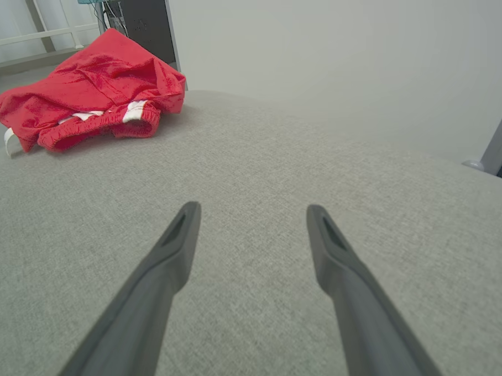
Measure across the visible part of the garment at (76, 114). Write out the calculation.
Actual size: about 19.9 cm
Opposite edges: (22, 147), (163, 62)
Apparent size = sqrt((163 - 22)^2 + (147 - 62)^2) = 165 px
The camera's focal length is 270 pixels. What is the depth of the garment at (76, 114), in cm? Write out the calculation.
Depth = focal length * actual size / apparent size = 270 * 19.9 / 165 = 32.6 cm
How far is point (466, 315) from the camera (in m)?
0.14
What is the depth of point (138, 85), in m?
0.36
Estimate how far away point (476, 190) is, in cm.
23.3
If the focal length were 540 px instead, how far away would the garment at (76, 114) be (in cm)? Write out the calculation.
Depth = focal length * actual size / apparent size = 540 * 19.9 / 165 = 65.1 cm
